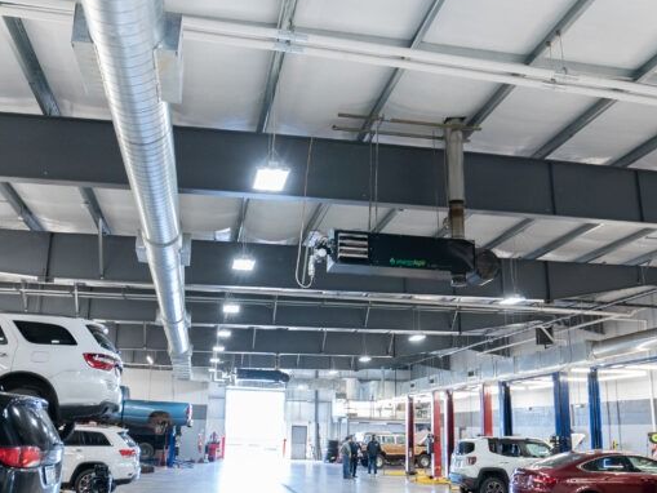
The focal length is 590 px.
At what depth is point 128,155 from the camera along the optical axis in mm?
6234

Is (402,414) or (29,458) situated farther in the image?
(402,414)

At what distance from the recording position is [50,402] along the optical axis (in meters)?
6.43

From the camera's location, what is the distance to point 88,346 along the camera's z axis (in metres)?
6.78

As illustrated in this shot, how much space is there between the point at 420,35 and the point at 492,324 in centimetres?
1334

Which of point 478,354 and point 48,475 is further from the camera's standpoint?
point 478,354

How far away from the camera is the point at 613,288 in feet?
45.2

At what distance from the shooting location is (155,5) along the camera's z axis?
4.51 metres

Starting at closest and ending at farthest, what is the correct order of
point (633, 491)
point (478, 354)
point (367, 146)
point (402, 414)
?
1. point (367, 146)
2. point (633, 491)
3. point (478, 354)
4. point (402, 414)

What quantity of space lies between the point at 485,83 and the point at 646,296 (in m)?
12.5

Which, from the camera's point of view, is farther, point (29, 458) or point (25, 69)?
point (25, 69)

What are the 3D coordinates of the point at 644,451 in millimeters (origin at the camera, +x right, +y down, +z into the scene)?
(9763, 6381, 18033)

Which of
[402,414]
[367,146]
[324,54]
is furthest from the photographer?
[402,414]

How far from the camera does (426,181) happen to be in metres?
8.44

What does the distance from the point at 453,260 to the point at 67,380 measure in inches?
189

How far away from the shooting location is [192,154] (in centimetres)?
803

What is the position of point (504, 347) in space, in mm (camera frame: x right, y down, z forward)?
(6663, 3932, 22369)

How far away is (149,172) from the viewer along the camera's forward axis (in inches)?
257

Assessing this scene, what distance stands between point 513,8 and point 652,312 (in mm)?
14357

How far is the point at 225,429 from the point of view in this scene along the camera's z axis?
35.7m

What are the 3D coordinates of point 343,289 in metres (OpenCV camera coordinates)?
(0.31, 0.95, 12.42)

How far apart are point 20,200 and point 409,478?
1790 cm

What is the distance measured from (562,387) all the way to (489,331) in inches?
126
